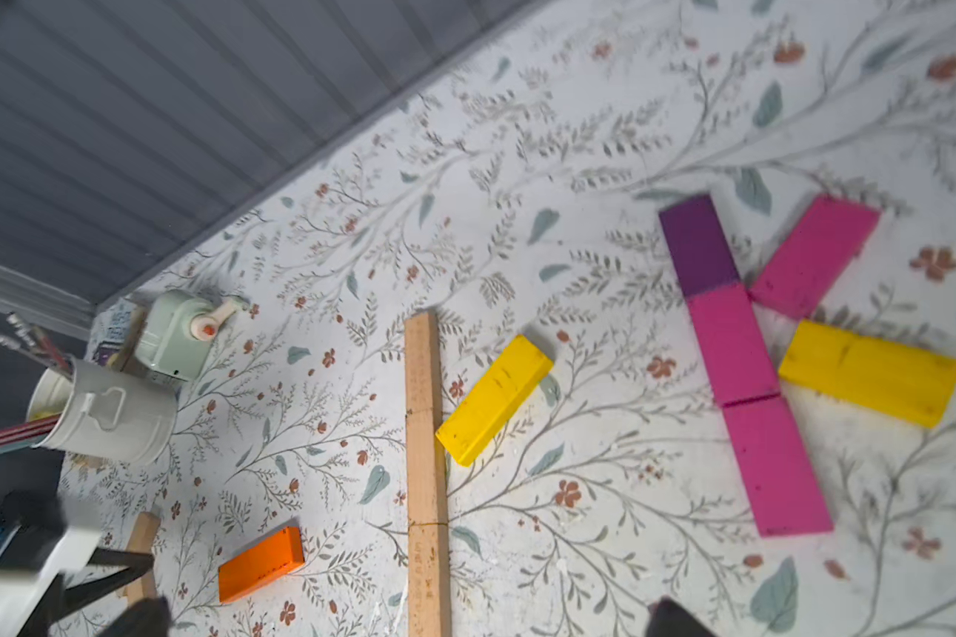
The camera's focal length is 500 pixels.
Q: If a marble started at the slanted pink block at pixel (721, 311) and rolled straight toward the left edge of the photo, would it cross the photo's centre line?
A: Yes
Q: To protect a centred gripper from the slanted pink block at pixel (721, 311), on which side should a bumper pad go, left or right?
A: Right
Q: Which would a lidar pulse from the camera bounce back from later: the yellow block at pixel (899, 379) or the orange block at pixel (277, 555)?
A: The orange block
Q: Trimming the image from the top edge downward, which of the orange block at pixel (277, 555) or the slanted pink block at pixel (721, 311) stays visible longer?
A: The orange block
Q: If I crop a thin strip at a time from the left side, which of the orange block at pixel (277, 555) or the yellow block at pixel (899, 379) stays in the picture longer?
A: The yellow block
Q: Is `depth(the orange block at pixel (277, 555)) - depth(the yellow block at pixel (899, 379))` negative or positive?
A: Positive
